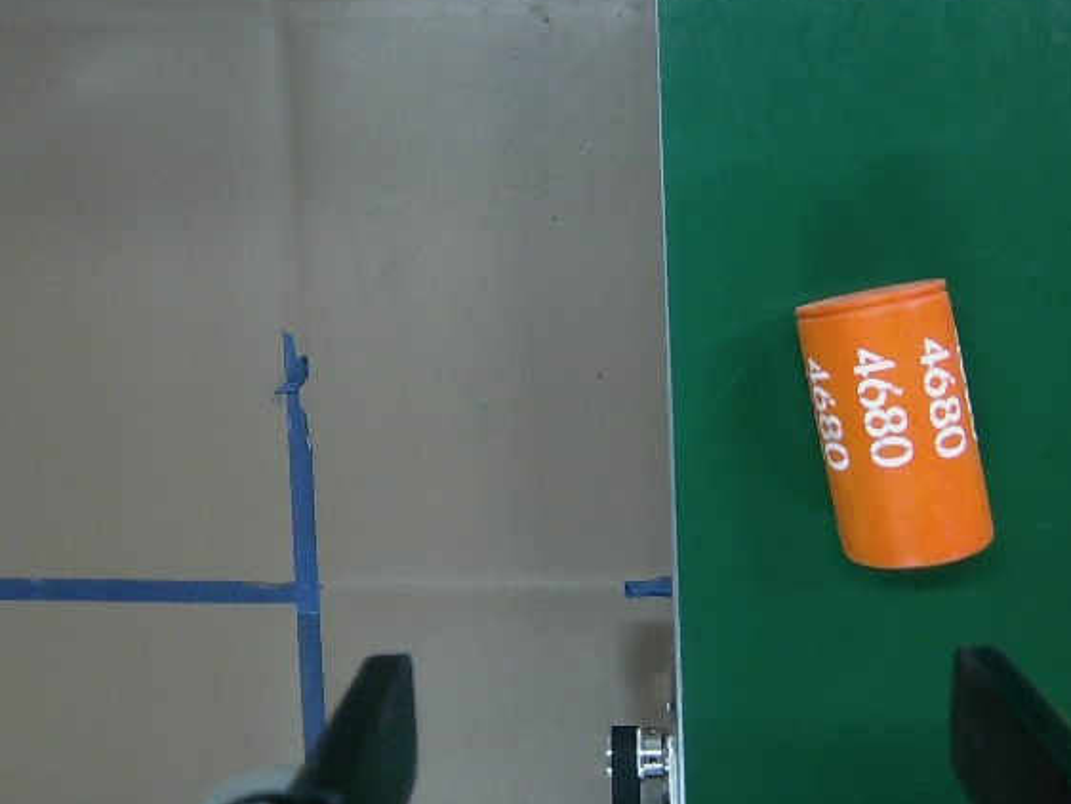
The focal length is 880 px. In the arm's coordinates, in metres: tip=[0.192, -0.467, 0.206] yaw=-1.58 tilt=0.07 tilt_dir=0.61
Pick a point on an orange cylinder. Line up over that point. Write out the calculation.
Orange cylinder: pixel (883, 351)
Spot straight below the gripper: (669, 514)
Offset right in the image ≈ 0.065 m
Offset up in the image ≈ 0.055 m
Image right, in the arm's axes = (cos(yaw), sin(yaw)) = (cos(-1.58), sin(-1.58)) = (-0.009, -1.000)
Image up, in the arm's axes = (-sin(yaw), cos(yaw)) = (1.000, -0.009)
Move = offset right · image right + offset up · image up = 0.065 · (-0.009, -1.000) + 0.055 · (1.000, -0.009) = (0.054, -0.065) m
Target = tip + move = (0.192, -0.467) + (0.054, -0.065) = (0.246, -0.532) m
Length of the move = √(0.054² + (-0.065)²) = 0.085 m
Lined up before moving (within 0.02 m)? 0.085 ≥ 0.02, so no
